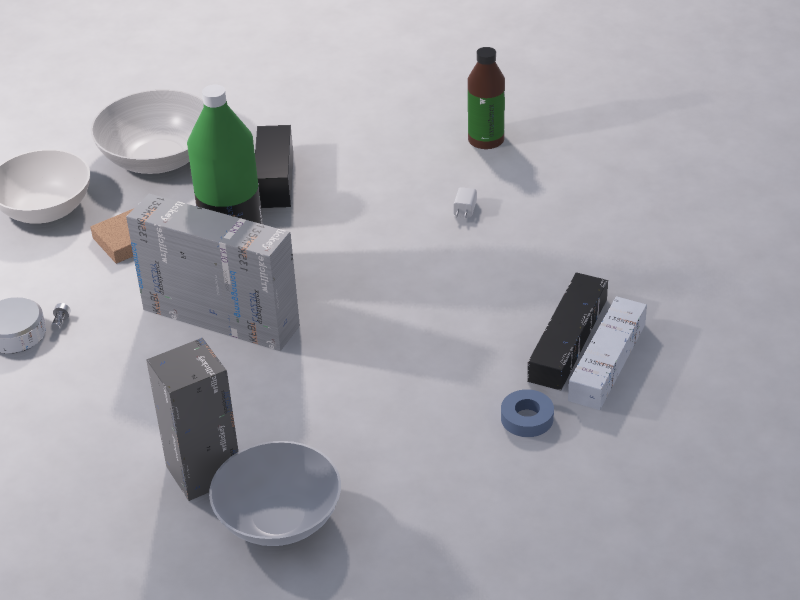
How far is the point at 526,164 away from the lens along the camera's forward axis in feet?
8.021

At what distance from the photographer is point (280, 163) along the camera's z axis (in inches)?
93.47

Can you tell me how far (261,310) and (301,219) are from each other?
29.1cm

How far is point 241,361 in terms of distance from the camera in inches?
83.73

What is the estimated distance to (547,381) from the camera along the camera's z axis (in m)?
2.062

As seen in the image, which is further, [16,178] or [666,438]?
[16,178]

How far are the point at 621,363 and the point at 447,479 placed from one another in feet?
0.979

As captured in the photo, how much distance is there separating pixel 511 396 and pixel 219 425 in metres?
0.386

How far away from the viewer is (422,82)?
2.630 m

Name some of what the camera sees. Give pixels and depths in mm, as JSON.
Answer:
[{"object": "block", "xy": [274, 165], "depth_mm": 2371}, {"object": "box", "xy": [607, 353], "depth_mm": 2060}]

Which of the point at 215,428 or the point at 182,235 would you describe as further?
the point at 182,235

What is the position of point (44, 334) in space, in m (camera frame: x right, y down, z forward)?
(-0.488, 0.047, 2.175)

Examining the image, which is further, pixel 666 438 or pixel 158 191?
pixel 158 191

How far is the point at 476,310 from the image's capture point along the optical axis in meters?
2.189

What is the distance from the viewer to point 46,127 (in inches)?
101.04

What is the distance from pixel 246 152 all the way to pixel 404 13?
796mm

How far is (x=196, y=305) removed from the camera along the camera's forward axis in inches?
84.88

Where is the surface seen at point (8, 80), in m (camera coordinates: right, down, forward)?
(-0.662, -0.371, 2.678)
